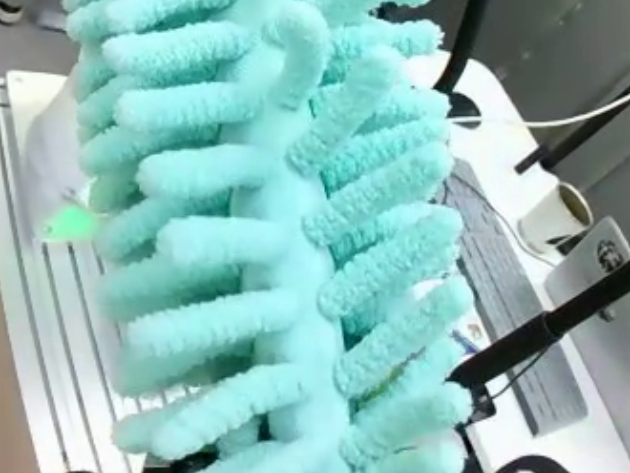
(1) Looking at this photo, is the surface at 394,430 or the surface at 493,273 farther from where the picture was taken?
Solution: the surface at 493,273
(2) Between the surface at 178,292 and the surface at 67,208, which is nearer the lens?
Solution: the surface at 178,292
(3) Which of the surface at 44,464 or the surface at 167,203 is the shorter distance from the camera?
Solution: the surface at 167,203
